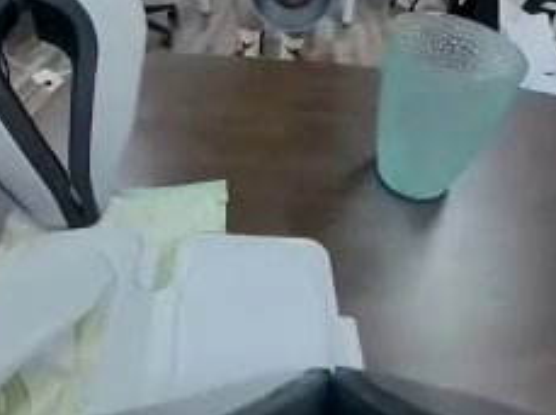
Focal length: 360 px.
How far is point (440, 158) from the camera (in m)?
0.20
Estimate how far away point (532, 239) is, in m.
0.22
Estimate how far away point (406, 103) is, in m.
0.19
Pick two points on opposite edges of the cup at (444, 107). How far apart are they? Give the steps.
True size ≈ 6.9 cm
Edge pixels: (379, 100), (504, 115)
Size in pixels = √((504 - 379)² + (115 - 100)²) = 126 px
